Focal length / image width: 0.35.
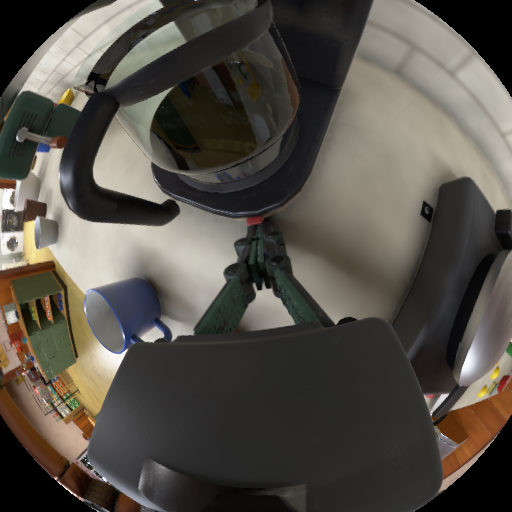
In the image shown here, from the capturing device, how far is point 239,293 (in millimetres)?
108

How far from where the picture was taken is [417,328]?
12.6 cm

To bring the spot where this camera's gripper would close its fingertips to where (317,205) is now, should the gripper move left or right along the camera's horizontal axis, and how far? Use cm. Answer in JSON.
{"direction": "right", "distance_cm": 6.0}

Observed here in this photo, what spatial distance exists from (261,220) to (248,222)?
0.012 meters

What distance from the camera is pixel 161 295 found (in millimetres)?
218

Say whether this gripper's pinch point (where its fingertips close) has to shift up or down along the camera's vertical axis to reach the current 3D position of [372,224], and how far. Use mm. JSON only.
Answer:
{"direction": "up", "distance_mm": 22}

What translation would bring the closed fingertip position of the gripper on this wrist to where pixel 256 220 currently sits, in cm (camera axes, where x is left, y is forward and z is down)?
(0.5, -0.8, -1.8)

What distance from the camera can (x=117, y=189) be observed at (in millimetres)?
212

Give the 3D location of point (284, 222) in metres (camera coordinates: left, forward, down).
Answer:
(-0.030, 0.186, -0.035)

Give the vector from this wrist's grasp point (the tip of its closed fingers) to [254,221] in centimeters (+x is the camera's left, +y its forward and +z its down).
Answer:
(0.7, -0.8, -1.7)

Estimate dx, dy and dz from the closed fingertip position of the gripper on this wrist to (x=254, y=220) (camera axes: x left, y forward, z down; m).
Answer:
(0.007, -0.008, -0.018)

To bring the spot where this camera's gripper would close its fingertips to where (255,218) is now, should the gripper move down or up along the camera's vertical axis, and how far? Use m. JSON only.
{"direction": "up", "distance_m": 0.020}

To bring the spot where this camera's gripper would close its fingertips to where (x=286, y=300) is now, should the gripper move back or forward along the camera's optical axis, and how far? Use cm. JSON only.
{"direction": "back", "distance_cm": 7.2}

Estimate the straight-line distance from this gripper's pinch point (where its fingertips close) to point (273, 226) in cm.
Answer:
2.9

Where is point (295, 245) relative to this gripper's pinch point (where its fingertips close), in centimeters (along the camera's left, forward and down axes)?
(-3.6, 1.8, 0.3)

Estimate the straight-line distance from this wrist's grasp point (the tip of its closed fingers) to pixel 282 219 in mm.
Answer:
37

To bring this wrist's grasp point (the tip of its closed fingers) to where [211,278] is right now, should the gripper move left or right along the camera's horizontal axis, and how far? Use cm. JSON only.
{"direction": "left", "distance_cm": 5.7}

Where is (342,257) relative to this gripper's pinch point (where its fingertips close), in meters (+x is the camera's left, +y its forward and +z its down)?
(-0.089, 0.012, 0.015)
